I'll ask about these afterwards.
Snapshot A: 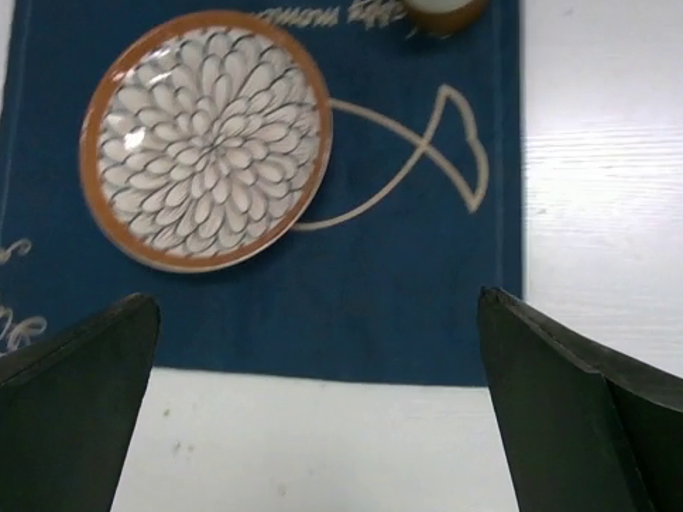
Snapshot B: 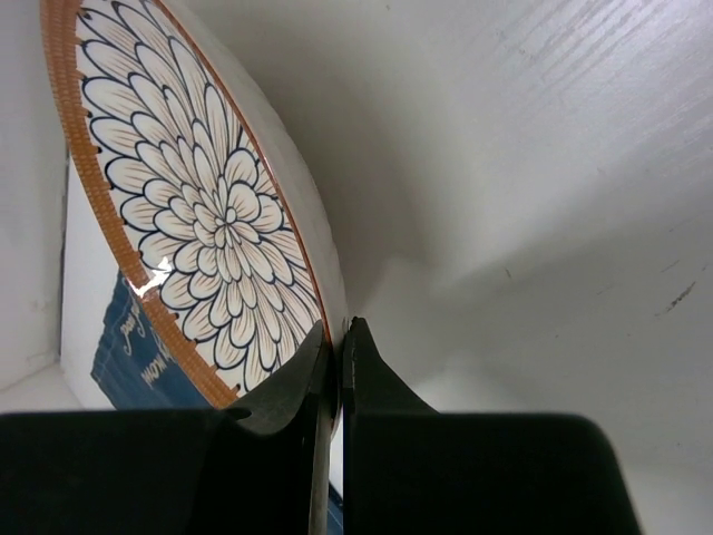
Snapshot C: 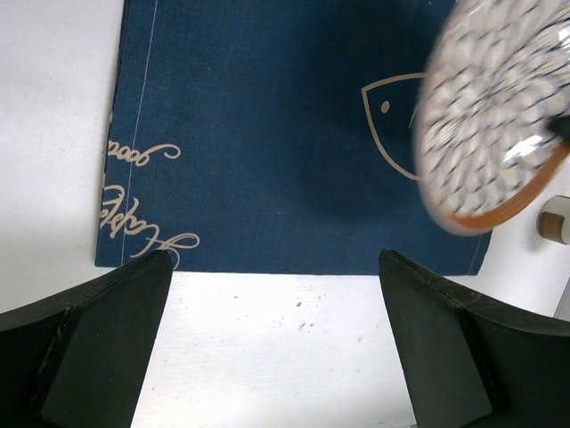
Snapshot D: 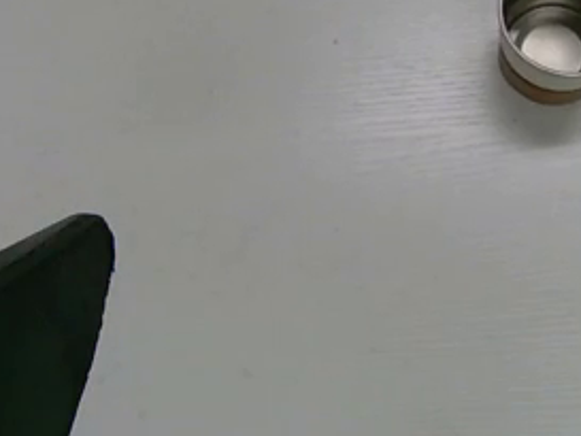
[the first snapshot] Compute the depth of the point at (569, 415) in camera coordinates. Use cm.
9.3 centimetres, roughly.
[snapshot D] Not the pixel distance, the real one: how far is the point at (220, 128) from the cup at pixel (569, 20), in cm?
My estimate is 23.0 centimetres.
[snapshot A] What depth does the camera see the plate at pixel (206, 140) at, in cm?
Looks like 44.8 centimetres.
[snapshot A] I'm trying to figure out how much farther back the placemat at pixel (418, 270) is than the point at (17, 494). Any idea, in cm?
The gap is 32.4 centimetres.
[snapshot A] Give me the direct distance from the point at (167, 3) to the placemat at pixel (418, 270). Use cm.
About 31.9 centimetres, straight-line.
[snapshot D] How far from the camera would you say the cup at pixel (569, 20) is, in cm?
Roughly 50.1 centimetres.
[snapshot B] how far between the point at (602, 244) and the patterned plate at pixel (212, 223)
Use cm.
Around 16.6 centimetres.
